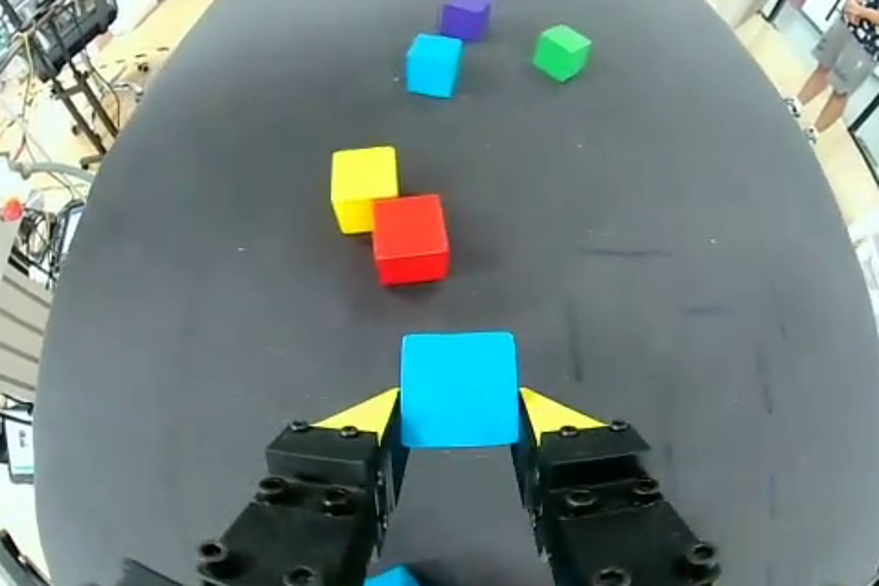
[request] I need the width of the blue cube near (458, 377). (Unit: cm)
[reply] 3.0 cm
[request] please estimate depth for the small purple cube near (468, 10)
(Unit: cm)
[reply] 25.5 cm
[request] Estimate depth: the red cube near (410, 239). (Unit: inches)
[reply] 6.3 in
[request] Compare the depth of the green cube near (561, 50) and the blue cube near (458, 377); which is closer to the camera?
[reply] the blue cube
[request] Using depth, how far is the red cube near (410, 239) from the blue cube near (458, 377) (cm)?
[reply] 7.6 cm
